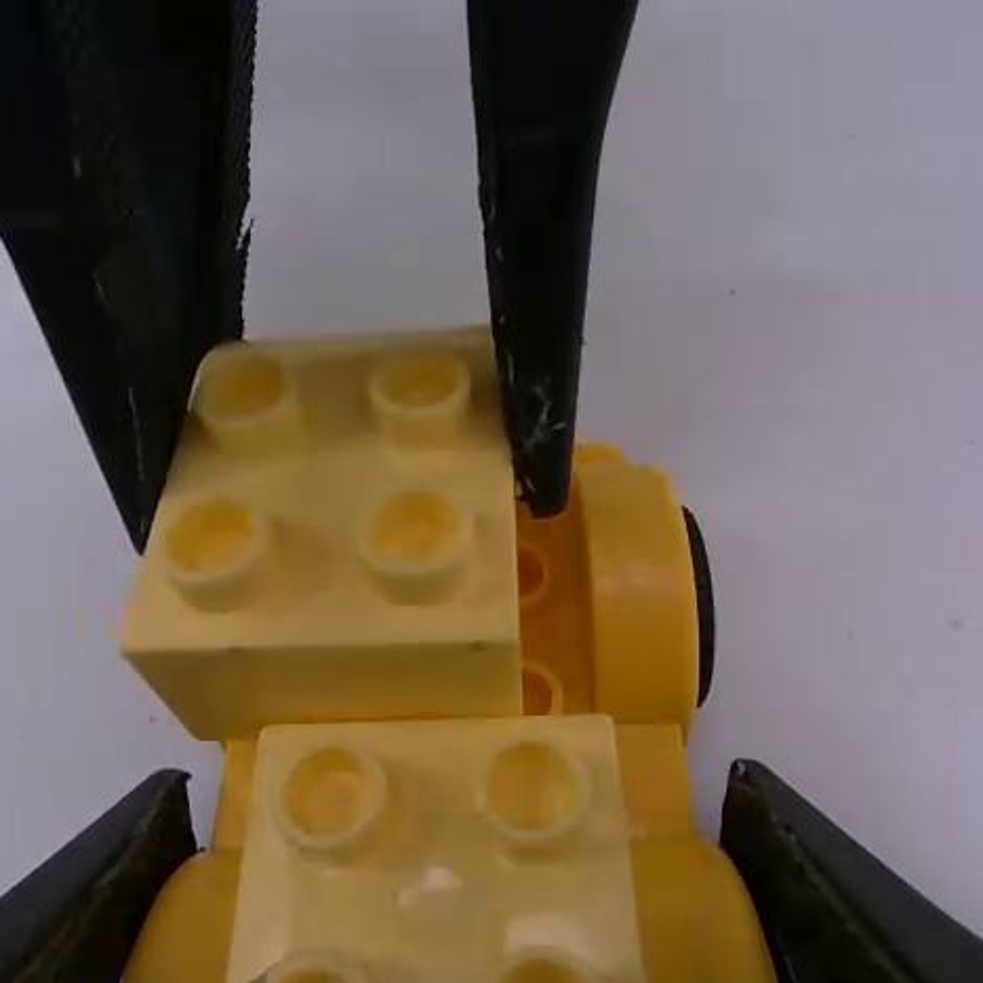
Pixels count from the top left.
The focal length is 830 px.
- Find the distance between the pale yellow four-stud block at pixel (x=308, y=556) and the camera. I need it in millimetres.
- Estimated at 71 millimetres.
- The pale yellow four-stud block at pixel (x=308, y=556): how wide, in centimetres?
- Roughly 3.2 centimetres.
